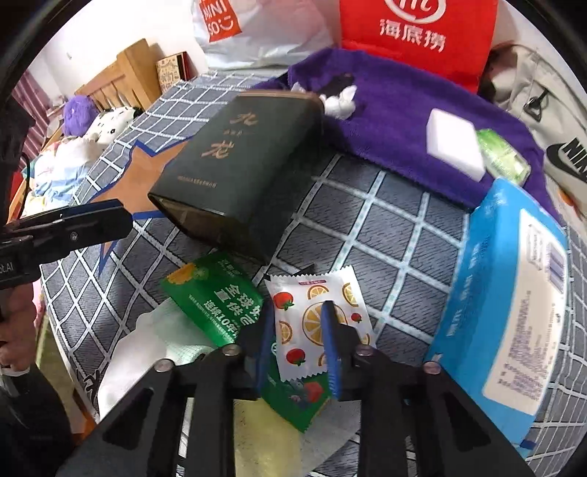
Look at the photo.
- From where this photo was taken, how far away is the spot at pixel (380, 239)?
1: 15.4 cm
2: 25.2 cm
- 1
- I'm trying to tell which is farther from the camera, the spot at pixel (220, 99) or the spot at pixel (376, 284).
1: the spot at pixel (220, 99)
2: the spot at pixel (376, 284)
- 1
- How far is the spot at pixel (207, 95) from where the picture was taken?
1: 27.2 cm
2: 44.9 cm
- 1
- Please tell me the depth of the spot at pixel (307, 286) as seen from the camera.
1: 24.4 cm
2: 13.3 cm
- 2
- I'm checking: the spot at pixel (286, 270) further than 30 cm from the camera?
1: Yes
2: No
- 2
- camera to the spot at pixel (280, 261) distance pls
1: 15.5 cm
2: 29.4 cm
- 1
